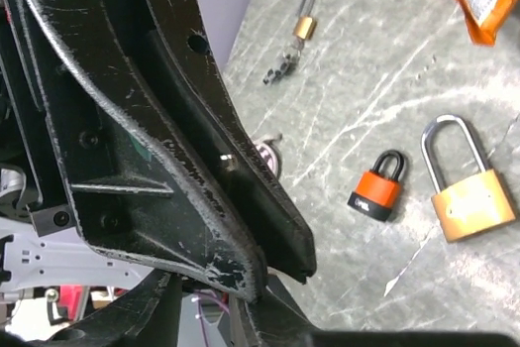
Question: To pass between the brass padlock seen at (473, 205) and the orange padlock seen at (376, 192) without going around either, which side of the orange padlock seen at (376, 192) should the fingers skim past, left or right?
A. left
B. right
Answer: B

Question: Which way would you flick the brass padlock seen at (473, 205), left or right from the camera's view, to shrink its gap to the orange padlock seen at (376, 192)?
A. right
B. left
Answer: B

